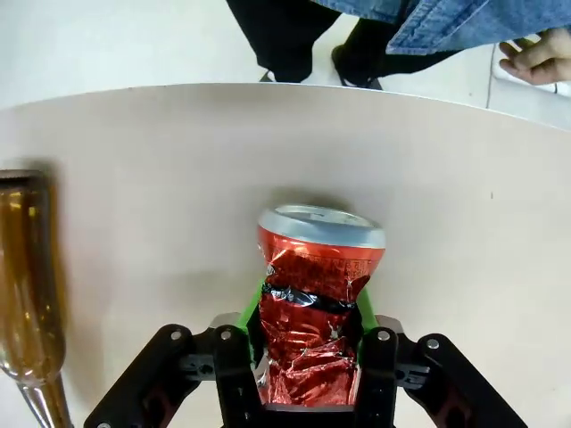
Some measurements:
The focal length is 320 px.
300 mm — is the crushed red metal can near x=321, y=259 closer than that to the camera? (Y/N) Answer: Y.
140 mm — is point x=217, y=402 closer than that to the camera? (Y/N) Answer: N.
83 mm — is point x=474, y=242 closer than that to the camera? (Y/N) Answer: N.
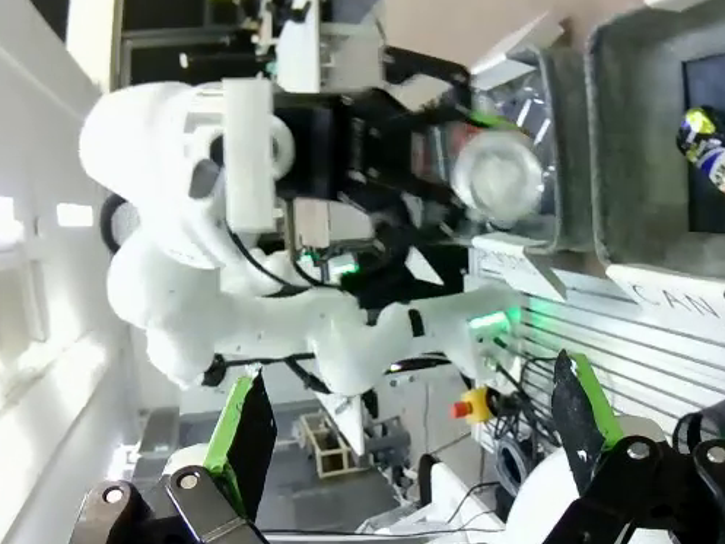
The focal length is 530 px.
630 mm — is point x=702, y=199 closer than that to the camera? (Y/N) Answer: Y.
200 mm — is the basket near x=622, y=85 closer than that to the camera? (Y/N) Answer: N.
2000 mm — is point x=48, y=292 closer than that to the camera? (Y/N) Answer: N.
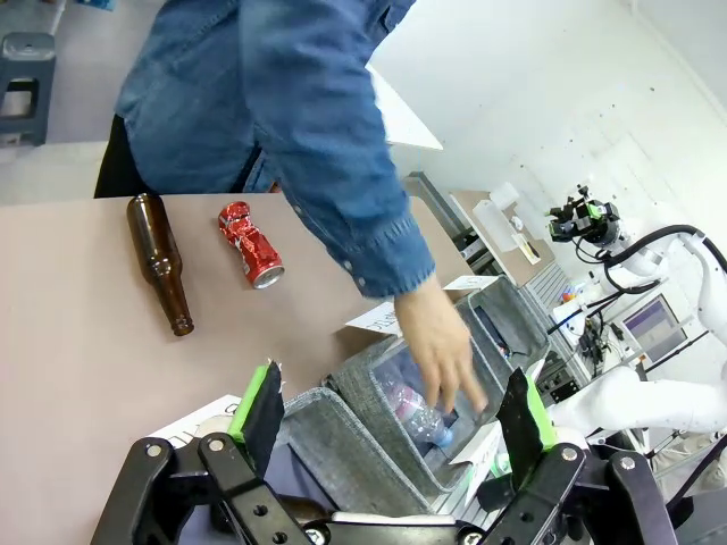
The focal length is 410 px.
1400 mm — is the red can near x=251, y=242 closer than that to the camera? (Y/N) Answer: Y.
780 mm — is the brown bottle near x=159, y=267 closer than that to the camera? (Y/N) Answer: Y.
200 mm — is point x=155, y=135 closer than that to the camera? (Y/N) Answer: N.
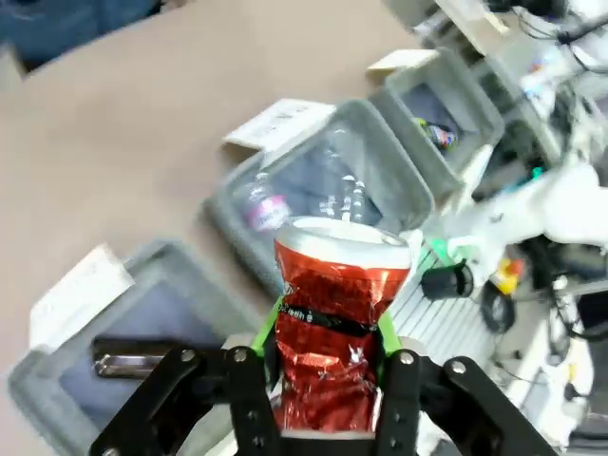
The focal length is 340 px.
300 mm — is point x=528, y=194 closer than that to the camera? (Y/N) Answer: N.
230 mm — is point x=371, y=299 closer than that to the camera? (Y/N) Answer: Y.
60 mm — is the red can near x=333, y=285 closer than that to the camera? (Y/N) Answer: N.
